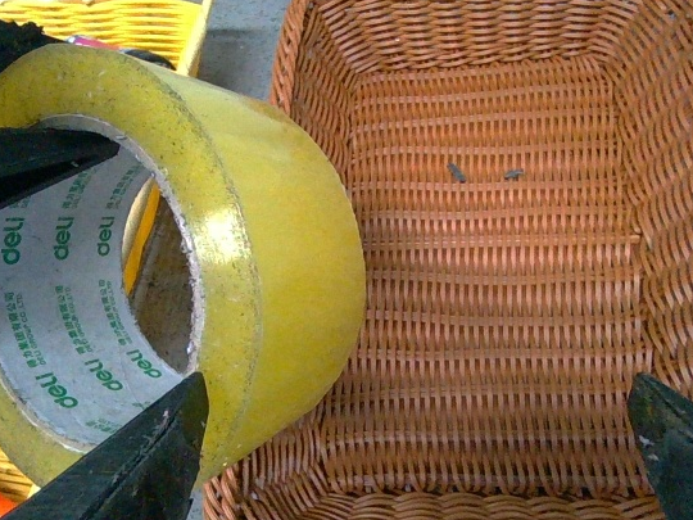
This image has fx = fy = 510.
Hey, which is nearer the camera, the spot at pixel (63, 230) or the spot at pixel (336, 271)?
The spot at pixel (336, 271)
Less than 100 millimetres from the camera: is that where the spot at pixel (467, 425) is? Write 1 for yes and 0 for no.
0
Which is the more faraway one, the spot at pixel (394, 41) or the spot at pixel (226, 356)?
The spot at pixel (394, 41)
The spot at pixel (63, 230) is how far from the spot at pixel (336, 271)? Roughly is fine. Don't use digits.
Ninety-one millimetres
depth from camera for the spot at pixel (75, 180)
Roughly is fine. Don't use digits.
One hundred fifty-one millimetres
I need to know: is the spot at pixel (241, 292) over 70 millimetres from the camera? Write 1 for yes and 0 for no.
1
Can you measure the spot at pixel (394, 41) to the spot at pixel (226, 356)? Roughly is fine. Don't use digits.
Two hundred ninety-five millimetres
